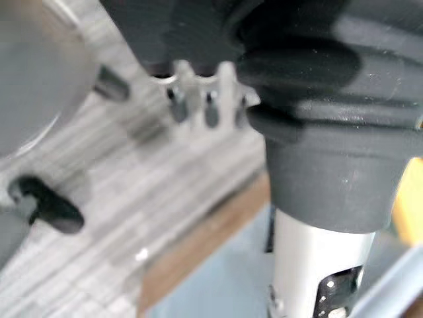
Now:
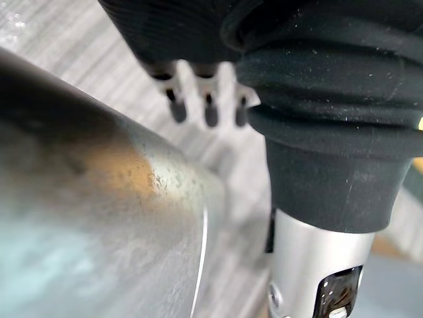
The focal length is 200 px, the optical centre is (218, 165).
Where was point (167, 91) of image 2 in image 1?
on the gripper
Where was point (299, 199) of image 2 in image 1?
on the gripper
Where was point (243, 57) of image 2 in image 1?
on the gripper
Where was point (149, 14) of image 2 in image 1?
on the gripper
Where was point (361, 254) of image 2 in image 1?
on the gripper
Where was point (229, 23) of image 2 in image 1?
on the gripper
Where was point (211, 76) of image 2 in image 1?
on the gripper
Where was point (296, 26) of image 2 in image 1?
on the gripper
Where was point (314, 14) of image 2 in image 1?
on the gripper
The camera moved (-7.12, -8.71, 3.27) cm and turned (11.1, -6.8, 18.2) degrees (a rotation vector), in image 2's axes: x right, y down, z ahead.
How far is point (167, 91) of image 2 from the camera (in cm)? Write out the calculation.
In image 1: it moves with the camera, so can't triangulate
Estimated depth ≈ 16.0 cm
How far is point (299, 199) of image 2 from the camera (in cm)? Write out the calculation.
In image 1: it moves with the camera, so can't triangulate
Estimated depth ≈ 7.2 cm
